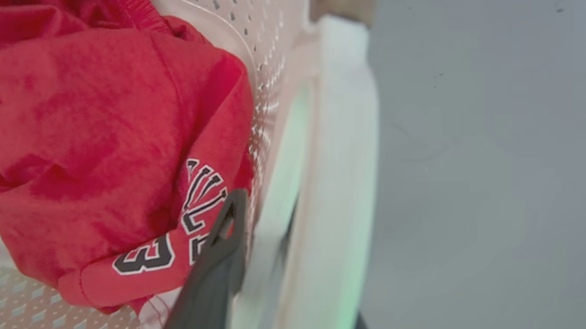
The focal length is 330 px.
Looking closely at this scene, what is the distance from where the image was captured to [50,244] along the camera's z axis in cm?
15.2

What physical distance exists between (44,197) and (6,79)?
60 millimetres

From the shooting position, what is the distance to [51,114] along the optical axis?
0.142 metres

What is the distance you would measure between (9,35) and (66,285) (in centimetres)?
13.2

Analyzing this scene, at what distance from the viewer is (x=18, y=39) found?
157 millimetres

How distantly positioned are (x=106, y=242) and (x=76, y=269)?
2.5cm

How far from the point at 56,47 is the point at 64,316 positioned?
14.7cm

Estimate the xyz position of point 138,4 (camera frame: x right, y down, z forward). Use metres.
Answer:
(-0.095, -0.098, 0.195)

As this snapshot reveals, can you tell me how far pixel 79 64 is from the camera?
5.82 inches

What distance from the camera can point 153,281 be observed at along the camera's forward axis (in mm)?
142

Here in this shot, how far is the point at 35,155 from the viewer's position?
0.140m

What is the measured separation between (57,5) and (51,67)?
0.051m

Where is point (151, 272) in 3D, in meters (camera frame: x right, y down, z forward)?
(-0.064, 0.050, 0.141)

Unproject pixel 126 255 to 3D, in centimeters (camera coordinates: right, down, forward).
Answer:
(-8.0, 4.4, 14.6)

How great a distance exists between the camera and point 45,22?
16.1 cm

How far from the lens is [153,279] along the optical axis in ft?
0.465

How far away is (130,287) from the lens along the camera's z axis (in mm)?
143

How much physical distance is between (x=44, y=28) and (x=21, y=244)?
115mm
